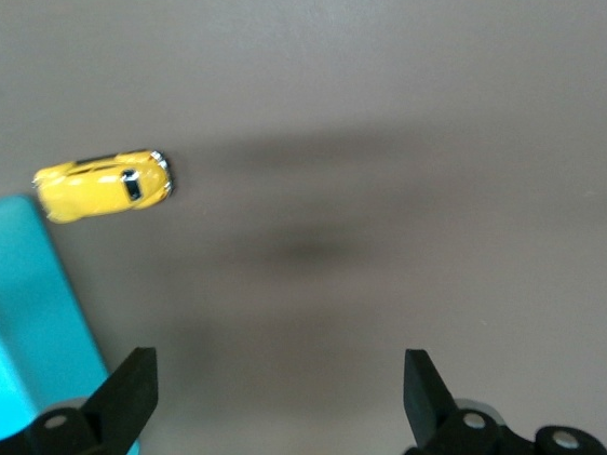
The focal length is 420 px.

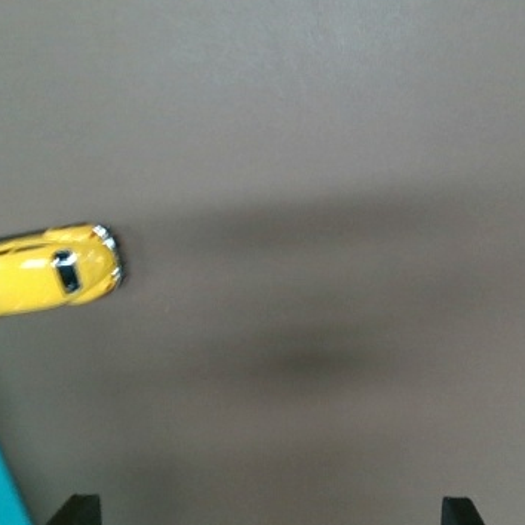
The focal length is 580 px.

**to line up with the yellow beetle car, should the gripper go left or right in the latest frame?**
left

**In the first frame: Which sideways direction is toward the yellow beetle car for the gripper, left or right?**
left

